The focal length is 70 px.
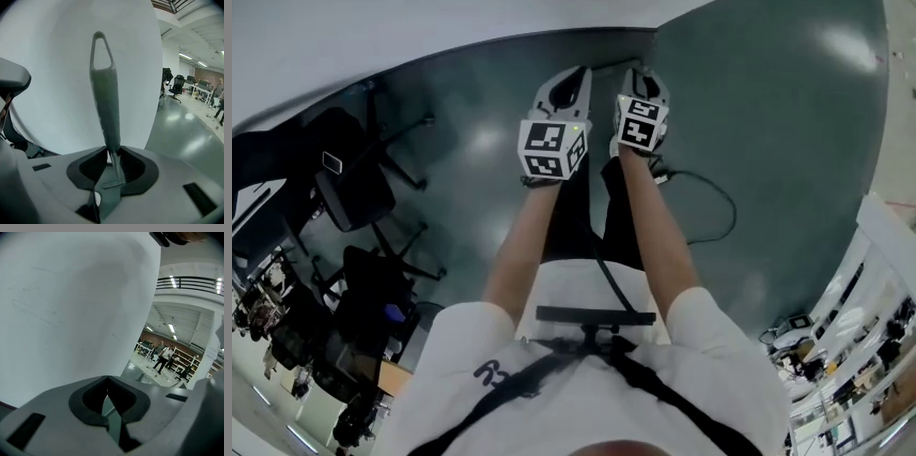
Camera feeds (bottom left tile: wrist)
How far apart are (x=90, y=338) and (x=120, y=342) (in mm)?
130

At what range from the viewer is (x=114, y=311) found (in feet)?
0.671

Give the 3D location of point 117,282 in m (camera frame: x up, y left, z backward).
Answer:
(0.196, -0.022, -0.167)

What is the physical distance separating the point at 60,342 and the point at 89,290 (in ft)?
0.546

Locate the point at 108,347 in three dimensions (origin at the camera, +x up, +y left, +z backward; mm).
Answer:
(-14, 12, -251)

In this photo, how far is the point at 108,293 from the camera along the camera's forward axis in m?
0.170

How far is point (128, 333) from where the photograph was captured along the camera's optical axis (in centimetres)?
27.8

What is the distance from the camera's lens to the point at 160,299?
6.126ft

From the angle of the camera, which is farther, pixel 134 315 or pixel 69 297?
pixel 134 315

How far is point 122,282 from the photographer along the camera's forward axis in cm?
17.3

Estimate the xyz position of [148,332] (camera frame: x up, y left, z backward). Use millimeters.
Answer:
(1209, -3799, -6492)

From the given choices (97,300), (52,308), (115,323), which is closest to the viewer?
(52,308)

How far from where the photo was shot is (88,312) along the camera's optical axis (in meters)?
0.166

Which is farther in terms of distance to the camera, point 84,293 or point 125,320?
point 125,320

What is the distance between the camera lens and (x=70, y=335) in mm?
164

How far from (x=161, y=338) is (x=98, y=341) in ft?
24.818

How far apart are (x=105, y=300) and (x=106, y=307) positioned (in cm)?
2.4

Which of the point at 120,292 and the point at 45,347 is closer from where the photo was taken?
the point at 45,347

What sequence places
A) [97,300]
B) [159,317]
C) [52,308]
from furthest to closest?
[159,317] → [97,300] → [52,308]

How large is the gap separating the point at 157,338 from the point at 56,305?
24.993ft

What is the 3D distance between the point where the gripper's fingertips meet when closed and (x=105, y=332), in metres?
0.143

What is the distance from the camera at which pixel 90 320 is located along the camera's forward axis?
0.582 feet

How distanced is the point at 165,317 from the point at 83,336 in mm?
4942

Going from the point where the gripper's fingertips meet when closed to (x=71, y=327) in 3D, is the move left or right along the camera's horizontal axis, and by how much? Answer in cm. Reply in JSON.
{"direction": "left", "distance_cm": 10.8}

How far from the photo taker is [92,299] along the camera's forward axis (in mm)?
156

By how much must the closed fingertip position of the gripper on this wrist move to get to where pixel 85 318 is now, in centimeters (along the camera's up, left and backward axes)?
(12.4, 7.3, -5.6)
